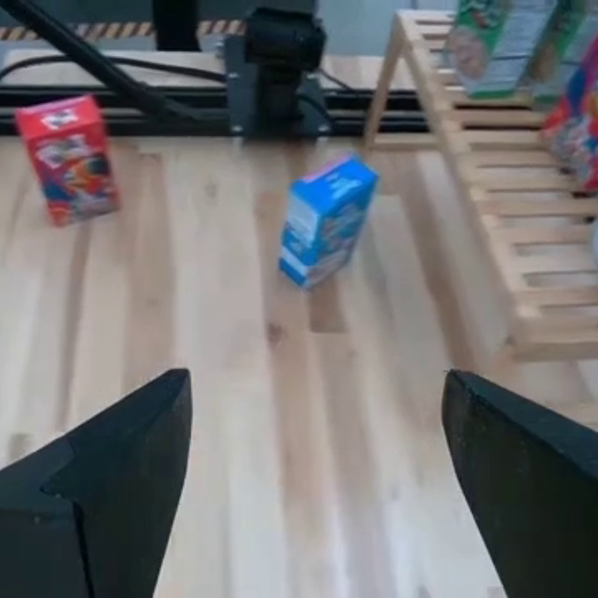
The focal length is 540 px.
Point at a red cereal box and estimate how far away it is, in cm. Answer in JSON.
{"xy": [58, 125], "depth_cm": 49.8}
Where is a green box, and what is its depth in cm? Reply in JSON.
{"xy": [494, 35], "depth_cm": 44.0}
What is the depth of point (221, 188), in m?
0.642
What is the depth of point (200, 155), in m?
0.673
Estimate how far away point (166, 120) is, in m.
0.673
